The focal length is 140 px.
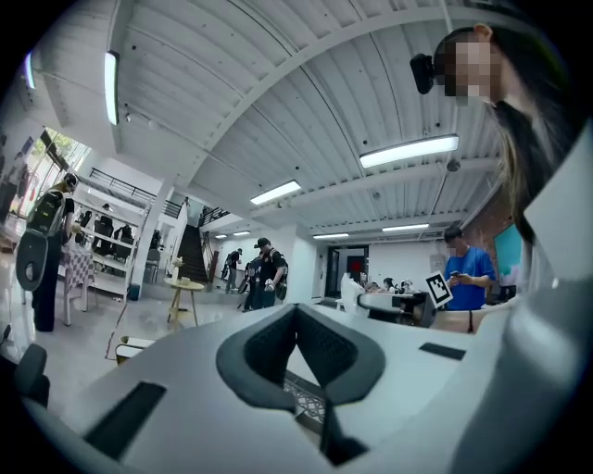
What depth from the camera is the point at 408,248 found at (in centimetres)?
410.5

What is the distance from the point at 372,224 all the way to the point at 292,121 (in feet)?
11.377

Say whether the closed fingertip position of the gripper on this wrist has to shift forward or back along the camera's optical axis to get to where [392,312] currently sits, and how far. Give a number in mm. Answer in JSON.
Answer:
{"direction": "forward", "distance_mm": 88}

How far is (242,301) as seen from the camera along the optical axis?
12.066 ft

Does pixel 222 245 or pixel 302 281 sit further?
pixel 222 245

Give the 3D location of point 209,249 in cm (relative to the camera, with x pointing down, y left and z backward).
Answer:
(56.3, 349.9, -524.9)

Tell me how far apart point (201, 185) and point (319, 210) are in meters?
3.099

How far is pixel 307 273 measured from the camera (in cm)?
472.6

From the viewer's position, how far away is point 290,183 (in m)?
2.079

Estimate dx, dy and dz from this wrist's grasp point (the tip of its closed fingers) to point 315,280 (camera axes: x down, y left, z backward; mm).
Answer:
(1618, -756, -4892)

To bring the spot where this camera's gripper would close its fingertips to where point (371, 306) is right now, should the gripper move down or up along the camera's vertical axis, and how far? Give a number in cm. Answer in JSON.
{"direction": "down", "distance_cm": 6.7}

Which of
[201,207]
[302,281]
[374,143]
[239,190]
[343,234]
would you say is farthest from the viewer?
[201,207]

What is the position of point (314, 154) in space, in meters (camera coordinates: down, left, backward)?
(-1.261, -0.304, -1.963)

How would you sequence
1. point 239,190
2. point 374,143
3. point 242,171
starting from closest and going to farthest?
point 374,143
point 242,171
point 239,190

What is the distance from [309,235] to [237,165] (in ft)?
10.917

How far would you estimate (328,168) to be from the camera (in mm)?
2216

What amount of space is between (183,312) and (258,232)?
3943 millimetres

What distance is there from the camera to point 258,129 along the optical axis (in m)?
1.612

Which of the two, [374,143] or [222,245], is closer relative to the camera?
[374,143]

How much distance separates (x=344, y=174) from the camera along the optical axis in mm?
2280

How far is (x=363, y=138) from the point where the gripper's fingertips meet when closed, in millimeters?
2177

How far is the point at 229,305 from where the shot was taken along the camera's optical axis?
3.223 metres

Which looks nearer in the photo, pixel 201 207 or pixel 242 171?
pixel 242 171

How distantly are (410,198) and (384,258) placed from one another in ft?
8.556

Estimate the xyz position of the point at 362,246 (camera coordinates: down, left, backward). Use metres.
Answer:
(0.404, -2.522, -4.891)

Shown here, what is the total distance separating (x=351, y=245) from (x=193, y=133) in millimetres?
5435

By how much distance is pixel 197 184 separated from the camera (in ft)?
9.686
